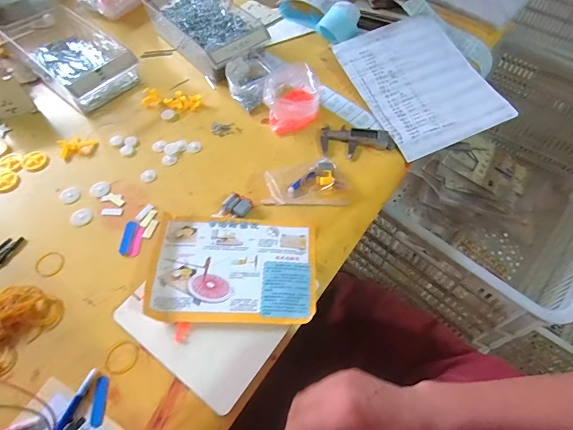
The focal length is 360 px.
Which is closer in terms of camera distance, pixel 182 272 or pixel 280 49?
pixel 182 272

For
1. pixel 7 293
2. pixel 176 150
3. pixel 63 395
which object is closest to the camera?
pixel 63 395

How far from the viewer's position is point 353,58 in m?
0.65

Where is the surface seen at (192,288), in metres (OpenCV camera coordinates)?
(-0.113, 0.089, 0.445)

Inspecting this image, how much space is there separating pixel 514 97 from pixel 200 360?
3.419 feet

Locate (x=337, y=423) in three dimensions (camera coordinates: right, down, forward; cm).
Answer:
(4.4, 18.1, 31.5)

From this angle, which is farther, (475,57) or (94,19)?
(94,19)

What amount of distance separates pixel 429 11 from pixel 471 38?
0.10 m

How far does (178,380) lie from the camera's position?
40.0cm

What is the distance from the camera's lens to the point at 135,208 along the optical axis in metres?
0.53

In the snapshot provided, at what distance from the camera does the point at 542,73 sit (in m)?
0.88

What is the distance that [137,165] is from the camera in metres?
0.56

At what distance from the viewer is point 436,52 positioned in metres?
0.65

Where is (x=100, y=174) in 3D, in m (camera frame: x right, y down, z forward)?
(-0.281, -0.062, 0.559)

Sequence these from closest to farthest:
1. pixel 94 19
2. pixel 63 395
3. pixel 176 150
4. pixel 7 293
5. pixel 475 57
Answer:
pixel 63 395
pixel 7 293
pixel 176 150
pixel 475 57
pixel 94 19

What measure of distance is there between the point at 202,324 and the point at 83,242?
0.21 meters

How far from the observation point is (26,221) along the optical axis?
0.52m

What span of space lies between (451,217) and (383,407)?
74.3cm

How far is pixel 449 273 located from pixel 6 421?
2.023 ft

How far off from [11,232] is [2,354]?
0.17 m

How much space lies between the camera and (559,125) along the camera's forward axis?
3.075 feet

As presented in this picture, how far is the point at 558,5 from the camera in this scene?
3.639 ft

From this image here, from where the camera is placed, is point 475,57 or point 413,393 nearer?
point 413,393
